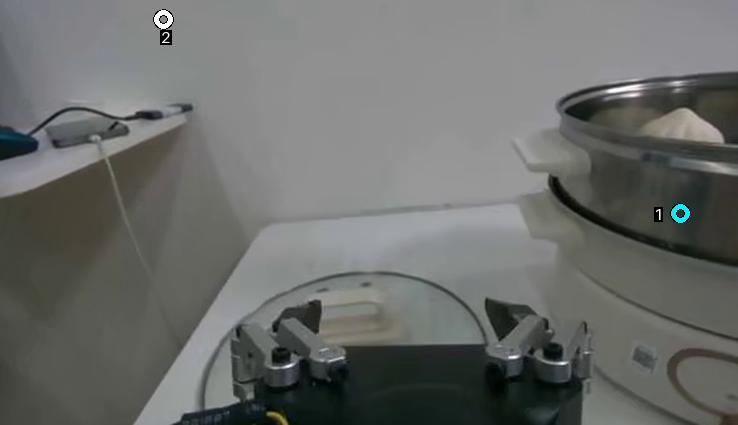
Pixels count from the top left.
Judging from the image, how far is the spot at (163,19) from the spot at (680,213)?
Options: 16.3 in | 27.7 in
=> 27.7 in
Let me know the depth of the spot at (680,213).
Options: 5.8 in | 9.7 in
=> 9.7 in
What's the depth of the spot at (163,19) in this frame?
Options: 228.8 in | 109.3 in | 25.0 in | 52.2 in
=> 25.0 in
